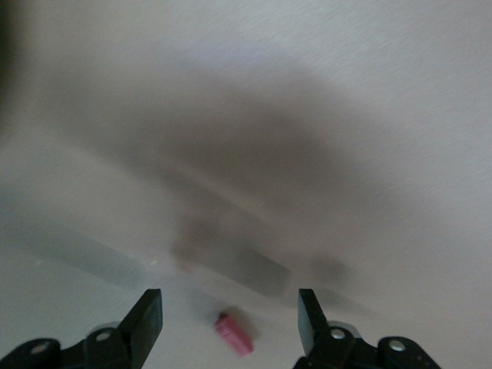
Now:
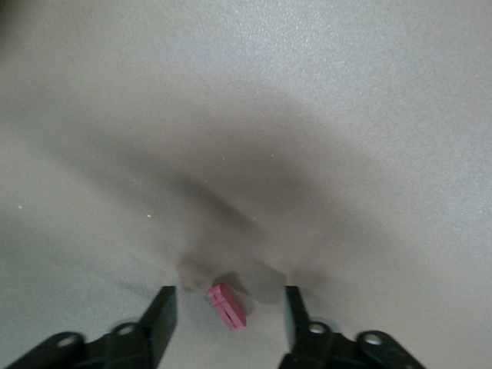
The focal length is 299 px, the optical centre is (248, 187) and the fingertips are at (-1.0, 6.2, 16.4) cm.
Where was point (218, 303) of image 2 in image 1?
[225, 334]
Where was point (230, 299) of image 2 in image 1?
[235, 329]
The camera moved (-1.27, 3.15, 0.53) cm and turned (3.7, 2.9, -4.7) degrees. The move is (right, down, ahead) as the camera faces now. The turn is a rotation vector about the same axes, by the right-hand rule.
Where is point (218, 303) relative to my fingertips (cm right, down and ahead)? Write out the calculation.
In image 1: (225, 334)
Lens distortion: small
Corrected for the turn = (225, 334) rotated by (-3.7, -2.9, 4.7) degrees = (195, 357)
Shift in y = 357 - 303 = 54 px
Pixels from centre = 357 - 187 = 170 px
Depth = (focal length * move down - pixels from centre * move ahead) / shift = (299 * 3.15 - 170 * 0.53) / 54 = (941.85 - 90.1) / 54 = 851.75 / 54 = 15.8 cm
Right of the camera = (x - centre x) * depth / focal length = (218 - 248) * 15.8 / 299 = -1.6 cm
Down from the camera = (y - centre y) * depth / focal length = (303 - 187) * 15.8 / 299 = 6.1 cm
From the fingertips = (right, down, depth) - fingertips = (-1.6, 6.1, 15.8) - (-1.0, 6.2, 16.4) = (-0.6, -0.1, -0.6) cm
If I closed now, would that point be between the fingertips? yes
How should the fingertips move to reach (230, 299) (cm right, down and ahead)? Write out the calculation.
In image 1: (235, 329)
Lens distortion: small
Corrected for the turn = (235, 329) rotated by (-3.7, -2.9, 4.7) degrees = (206, 352)
Shift in y = 352 - 299 = 53 px
Pixels from centre = 352 - 187 = 165 px
Depth = (focal length * move down - pixels from centre * move ahead) / shift = (299 * 3.15 - 165 * 0.53) / 53 = (941.85 - 87.45) / 53 = 854.4 / 53 = 16.1 cm
Right of the camera = (x - centre x) * depth / focal length = (230 - 248) * 16.1 / 299 = -1.0 cm
Down from the camera = (y - centre y) * depth / focal length = (299 - 187) * 16.1 / 299 = 6.0 cm
From the fingertips = (right, down, depth) - fingertips = (-1.0, 6.0, 16.1) - (-1.0, 6.2, 16.4) = (0.0, -0.2, -0.3) cm
If I closed now, would that point be between the fingertips? yes
